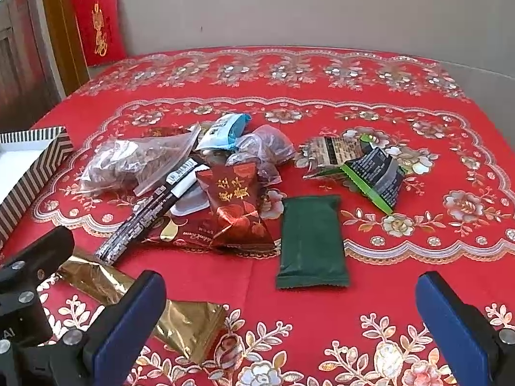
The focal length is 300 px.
Operator: If the red foil packet at (233, 189) is towed to the right on screen, is it being pulled toward the dark green packet at (311, 246)? Return JSON.
Robot: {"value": "yes"}
Operator: If a robot asked for the item further right, in the camera's view, chose wrongly, which did it take, the red foil packet at (233, 189) or the dark green packet at (311, 246)? Return JSON.
Robot: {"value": "the red foil packet"}
Operator: Towing the long gold foil packet at (189, 327) and the red foil packet at (233, 189) away from the lens together, is the long gold foil packet at (189, 327) the trailing one? Return JSON.
Robot: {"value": "yes"}
